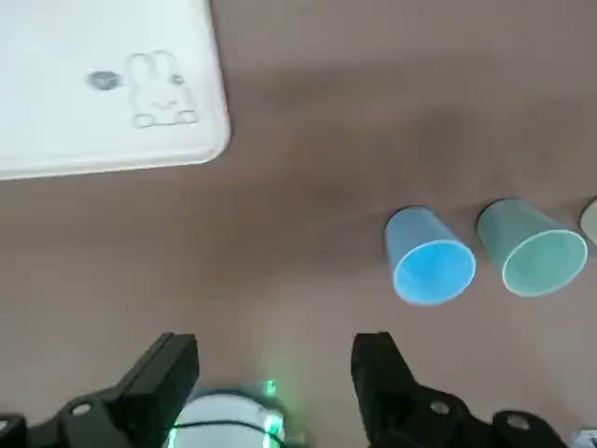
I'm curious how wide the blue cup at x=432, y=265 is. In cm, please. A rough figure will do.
10cm
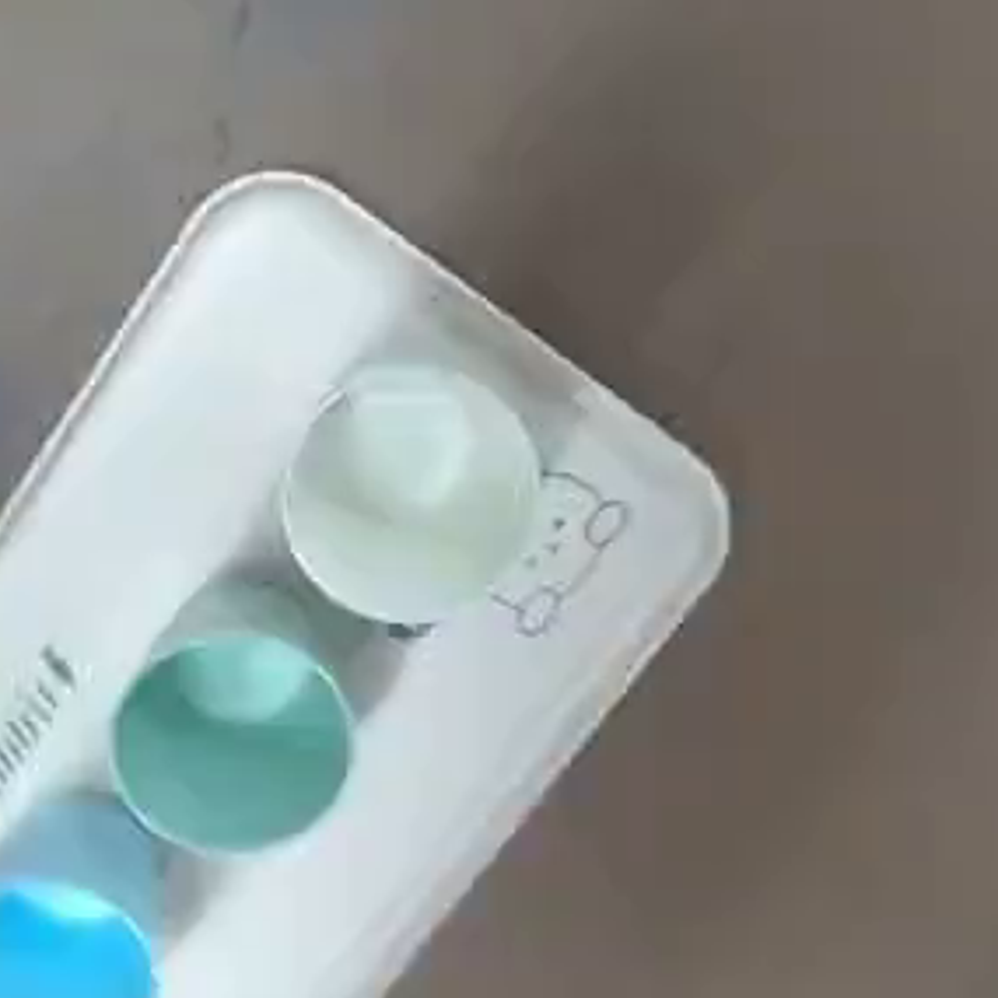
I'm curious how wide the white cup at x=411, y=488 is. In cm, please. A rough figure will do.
8cm
